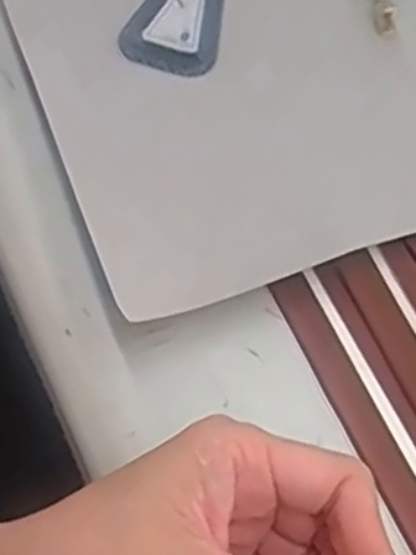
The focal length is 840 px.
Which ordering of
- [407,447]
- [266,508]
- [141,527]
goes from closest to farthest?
[141,527] < [266,508] < [407,447]

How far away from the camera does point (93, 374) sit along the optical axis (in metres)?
0.34

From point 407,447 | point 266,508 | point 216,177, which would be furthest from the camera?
point 216,177

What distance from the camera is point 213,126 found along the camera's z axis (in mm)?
367

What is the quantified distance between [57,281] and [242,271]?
0.08m

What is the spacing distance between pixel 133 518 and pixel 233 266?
13.2cm

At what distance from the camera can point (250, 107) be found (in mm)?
372

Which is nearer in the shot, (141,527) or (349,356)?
(141,527)

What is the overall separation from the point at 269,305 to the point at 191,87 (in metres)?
0.10

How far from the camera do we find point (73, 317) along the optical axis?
0.34 metres

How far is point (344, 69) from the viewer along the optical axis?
1.250ft

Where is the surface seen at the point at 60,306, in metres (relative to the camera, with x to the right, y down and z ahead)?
(-0.061, 0.012, 0.344)

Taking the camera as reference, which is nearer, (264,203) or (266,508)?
(266,508)

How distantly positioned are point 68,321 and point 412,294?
0.14 meters

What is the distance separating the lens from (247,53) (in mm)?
383

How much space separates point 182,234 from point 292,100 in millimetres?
81

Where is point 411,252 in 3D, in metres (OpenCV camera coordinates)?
(0.082, -0.010, 0.341)

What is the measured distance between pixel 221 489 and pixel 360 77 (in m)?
0.21

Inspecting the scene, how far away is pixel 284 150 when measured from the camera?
361 mm

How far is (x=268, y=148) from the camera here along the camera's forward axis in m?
0.36

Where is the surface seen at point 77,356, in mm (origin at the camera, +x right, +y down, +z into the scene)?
(-54, 33, 342)

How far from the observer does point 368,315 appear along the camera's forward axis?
333 millimetres
